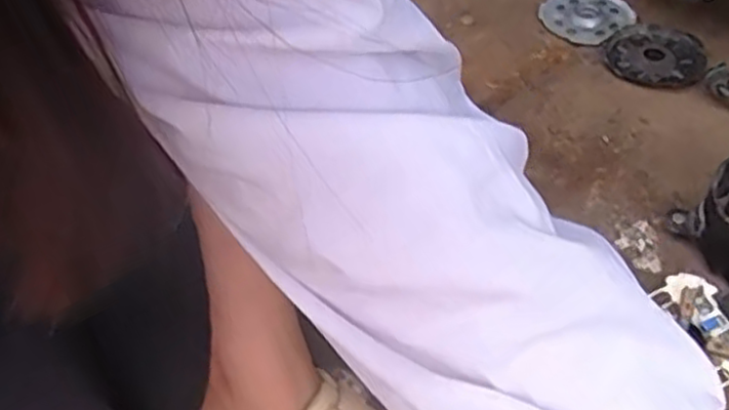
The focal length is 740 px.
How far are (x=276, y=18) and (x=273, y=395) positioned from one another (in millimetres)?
310

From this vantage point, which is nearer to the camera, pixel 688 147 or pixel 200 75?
pixel 200 75

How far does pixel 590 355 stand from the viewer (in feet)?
0.71

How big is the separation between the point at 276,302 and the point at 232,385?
0.203 ft

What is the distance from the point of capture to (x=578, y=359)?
216 millimetres

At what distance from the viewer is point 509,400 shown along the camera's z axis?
223 mm

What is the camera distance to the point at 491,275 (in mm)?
208

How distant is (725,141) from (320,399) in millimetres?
492

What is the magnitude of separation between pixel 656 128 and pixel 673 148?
0.03 metres

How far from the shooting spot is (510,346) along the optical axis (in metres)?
0.22

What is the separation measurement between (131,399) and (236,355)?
0.08 meters

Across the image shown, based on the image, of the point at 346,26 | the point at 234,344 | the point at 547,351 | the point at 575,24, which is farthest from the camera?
the point at 575,24

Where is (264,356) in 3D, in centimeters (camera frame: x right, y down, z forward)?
(-6.1, 9.2, 45.2)

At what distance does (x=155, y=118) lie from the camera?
19.9 centimetres

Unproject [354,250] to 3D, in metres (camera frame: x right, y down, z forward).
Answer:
(-0.003, 0.013, 0.211)

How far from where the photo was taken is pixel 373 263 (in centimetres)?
21.1

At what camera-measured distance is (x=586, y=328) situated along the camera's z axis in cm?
21.5

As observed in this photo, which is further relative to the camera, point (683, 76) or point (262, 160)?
point (683, 76)

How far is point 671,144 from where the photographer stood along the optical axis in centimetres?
72.1

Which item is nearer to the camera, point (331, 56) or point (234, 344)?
point (331, 56)

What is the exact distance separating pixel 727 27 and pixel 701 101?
177 millimetres

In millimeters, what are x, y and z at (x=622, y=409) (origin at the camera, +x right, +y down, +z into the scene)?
(75, 59, 218)

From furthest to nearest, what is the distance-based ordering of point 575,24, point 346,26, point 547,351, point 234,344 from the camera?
point 575,24, point 234,344, point 547,351, point 346,26
